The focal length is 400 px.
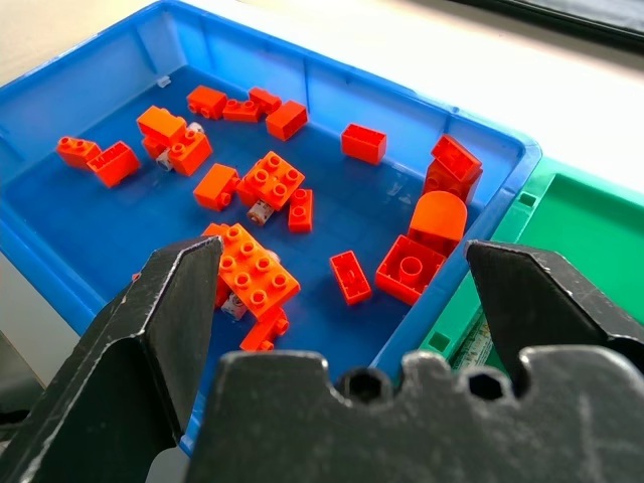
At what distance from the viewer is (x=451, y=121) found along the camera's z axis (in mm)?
241

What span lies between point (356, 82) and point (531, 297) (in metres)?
0.23

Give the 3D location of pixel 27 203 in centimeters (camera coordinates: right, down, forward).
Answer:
(-22.5, -2.9, 30.5)

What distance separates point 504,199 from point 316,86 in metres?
0.17

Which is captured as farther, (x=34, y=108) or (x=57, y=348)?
(x=34, y=108)

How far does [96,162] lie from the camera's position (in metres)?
0.30

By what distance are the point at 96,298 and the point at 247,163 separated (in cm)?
15.4

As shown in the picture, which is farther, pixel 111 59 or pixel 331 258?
pixel 111 59

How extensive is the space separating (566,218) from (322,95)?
184 millimetres

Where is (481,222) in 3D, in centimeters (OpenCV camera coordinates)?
(7.9, -0.9, 19.0)

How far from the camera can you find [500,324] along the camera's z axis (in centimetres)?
8.7

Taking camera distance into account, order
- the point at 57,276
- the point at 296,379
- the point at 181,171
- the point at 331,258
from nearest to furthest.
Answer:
the point at 296,379
the point at 57,276
the point at 331,258
the point at 181,171

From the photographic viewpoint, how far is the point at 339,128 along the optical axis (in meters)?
0.31

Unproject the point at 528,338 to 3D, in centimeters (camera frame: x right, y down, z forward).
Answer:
(4.1, 1.9, 7.6)

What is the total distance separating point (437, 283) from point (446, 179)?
0.308 ft

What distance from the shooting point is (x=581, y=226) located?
19.5 centimetres

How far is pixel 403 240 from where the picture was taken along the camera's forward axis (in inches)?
9.12

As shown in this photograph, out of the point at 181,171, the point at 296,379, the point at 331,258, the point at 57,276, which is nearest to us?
the point at 296,379

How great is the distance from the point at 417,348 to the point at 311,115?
220mm

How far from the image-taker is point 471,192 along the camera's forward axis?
0.25m

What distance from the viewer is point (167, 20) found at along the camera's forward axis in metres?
0.35

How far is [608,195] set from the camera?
18.2cm

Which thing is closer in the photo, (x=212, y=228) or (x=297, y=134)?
(x=212, y=228)
